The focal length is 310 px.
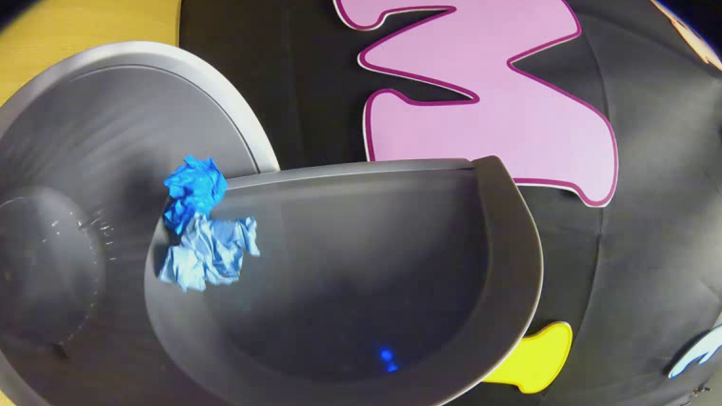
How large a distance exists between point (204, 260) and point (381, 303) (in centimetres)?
9.4

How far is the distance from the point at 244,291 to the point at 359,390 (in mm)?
81

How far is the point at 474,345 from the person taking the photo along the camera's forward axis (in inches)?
4.60

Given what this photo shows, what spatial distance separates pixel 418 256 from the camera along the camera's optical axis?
0.15 metres

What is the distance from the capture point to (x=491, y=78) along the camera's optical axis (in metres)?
0.29

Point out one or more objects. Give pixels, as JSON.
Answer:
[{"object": "trash", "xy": [199, 228]}]

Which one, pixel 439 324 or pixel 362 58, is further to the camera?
pixel 362 58

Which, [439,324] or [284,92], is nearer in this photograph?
[439,324]

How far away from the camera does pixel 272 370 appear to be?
0.12 metres

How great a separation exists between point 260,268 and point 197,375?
69 millimetres

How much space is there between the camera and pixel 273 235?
0.15 meters

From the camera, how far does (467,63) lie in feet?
0.97

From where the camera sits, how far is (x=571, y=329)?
325 mm

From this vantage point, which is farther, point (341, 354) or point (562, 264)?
point (562, 264)

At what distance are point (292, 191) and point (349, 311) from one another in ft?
0.25

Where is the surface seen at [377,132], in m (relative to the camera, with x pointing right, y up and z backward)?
(0.019, 0.092, -0.340)

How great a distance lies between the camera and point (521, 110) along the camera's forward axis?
0.960 feet

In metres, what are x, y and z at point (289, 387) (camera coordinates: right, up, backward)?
(-0.032, -0.092, -0.110)
